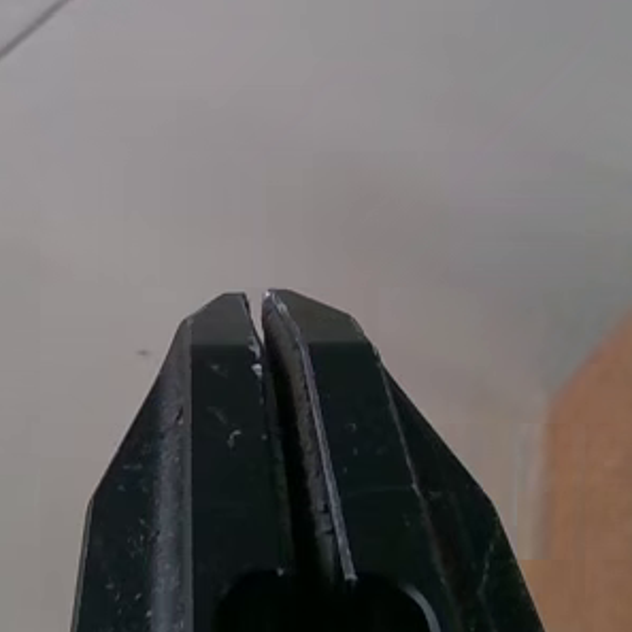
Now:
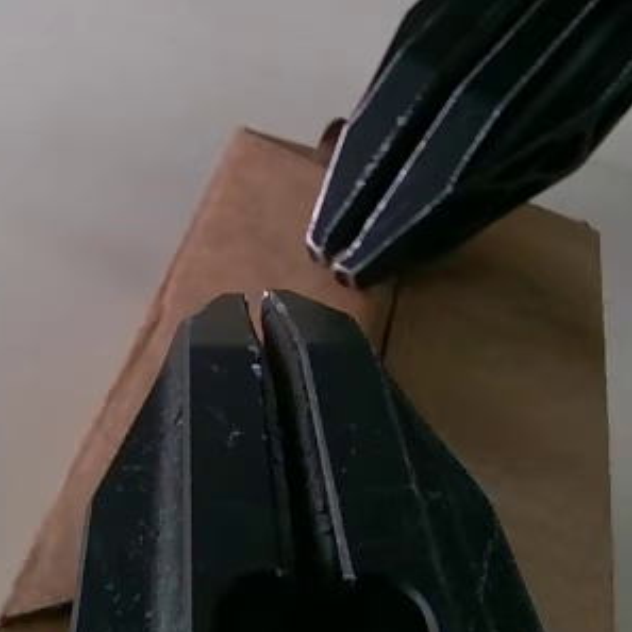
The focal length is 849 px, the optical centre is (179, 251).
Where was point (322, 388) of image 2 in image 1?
on the gripper
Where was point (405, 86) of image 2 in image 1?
moved
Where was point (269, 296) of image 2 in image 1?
on the gripper
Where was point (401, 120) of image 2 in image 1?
moved
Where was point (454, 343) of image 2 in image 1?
out of view
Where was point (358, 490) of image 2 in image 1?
on the gripper
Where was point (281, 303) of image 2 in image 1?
on the gripper
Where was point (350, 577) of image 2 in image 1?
on the gripper
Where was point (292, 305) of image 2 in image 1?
on the gripper
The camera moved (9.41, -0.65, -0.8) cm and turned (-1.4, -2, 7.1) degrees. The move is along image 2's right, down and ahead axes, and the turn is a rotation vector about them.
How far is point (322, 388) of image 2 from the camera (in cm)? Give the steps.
Match in image 1: it moves with the camera, so can't triangulate
Depth by eye: about 7.0 cm
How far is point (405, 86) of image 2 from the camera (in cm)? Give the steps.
Match in image 1: it moved, so can't triangulate
Depth by eye: about 11.8 cm
